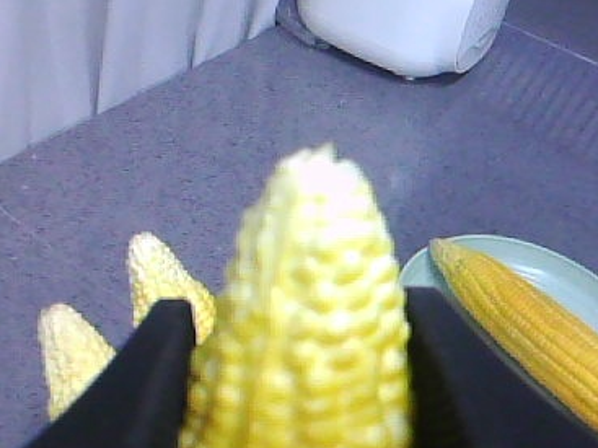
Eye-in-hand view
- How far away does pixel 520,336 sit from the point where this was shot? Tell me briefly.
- Roughly 60.0 centimetres from the viewpoint.
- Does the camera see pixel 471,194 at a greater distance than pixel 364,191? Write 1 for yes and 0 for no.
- 1
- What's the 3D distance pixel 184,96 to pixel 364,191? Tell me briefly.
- approx 72.4 centimetres
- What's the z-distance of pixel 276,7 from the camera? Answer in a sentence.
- It's about 88.3 centimetres away.
